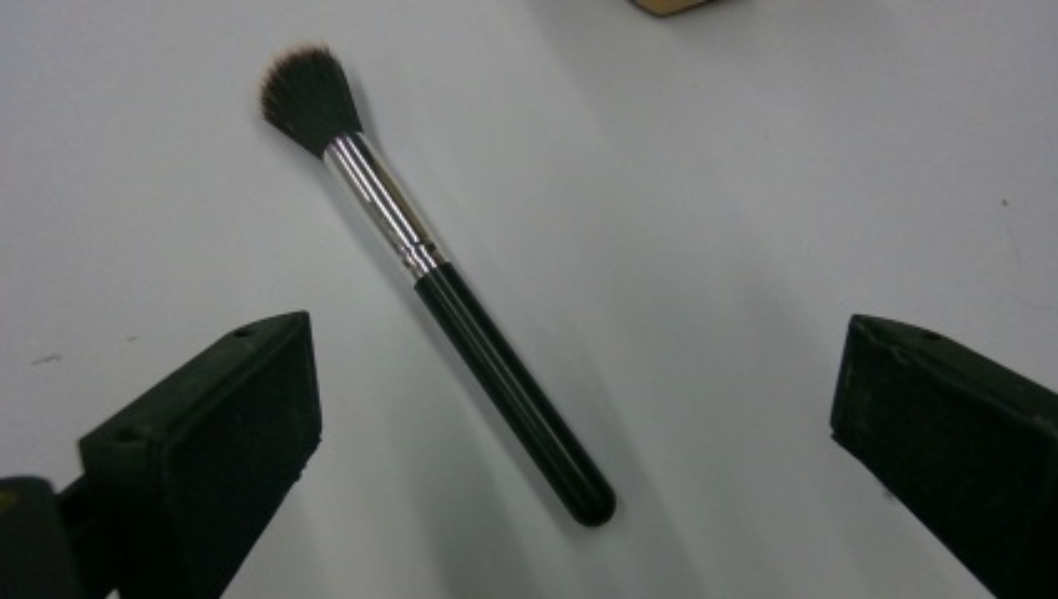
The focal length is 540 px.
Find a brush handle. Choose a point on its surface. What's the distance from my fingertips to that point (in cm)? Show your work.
Where the fingertips would meet: at (570, 340), depth ≈ 11.2 cm
Brush handle: at (562, 462), depth ≈ 12.7 cm
Ahead = object depth - fingertip depth = 12.7 - 11.2 = 1.5 cm
Right of the fingertips ≈ -0.1 cm
Down from the fingertips ≈ 3.0 cm
Total distance = √(ahead² + right² + down²) = √(1.5² + (-0.1)² + 3.0²) = 3.4 cm
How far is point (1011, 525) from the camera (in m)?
0.065
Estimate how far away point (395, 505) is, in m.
0.132
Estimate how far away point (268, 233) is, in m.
0.150
